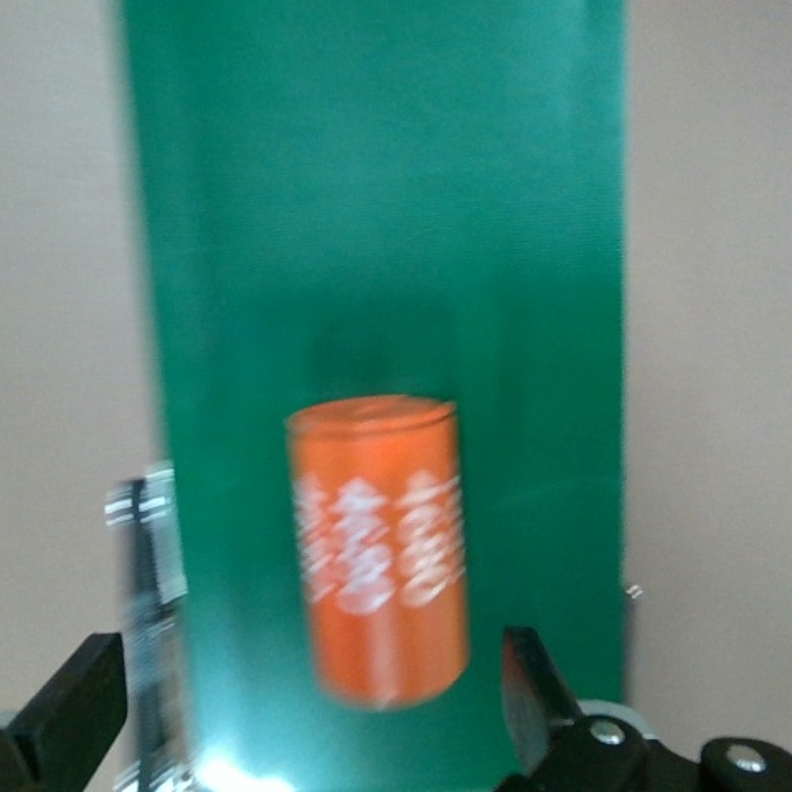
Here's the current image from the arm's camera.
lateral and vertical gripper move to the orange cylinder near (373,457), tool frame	right: 15 mm; up: 45 mm
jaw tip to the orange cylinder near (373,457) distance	52 mm
